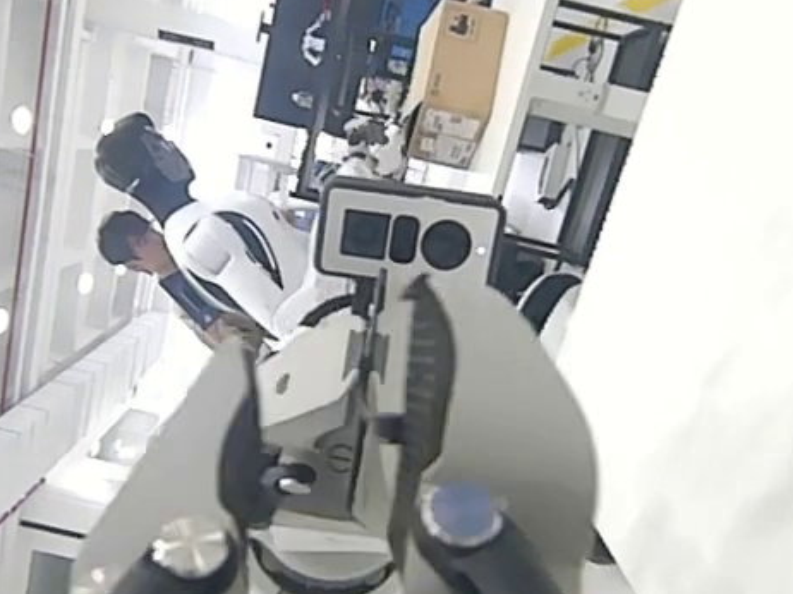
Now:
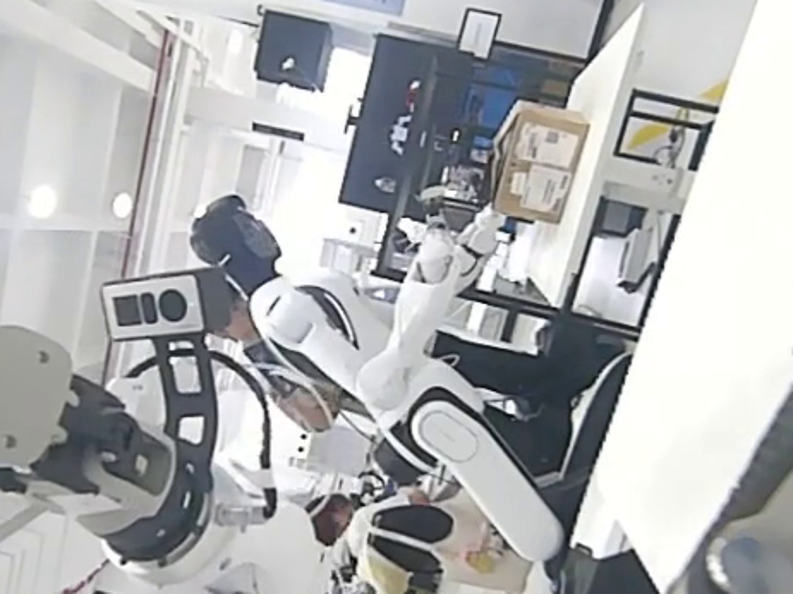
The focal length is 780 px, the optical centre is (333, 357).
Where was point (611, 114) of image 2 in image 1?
[538, 24]
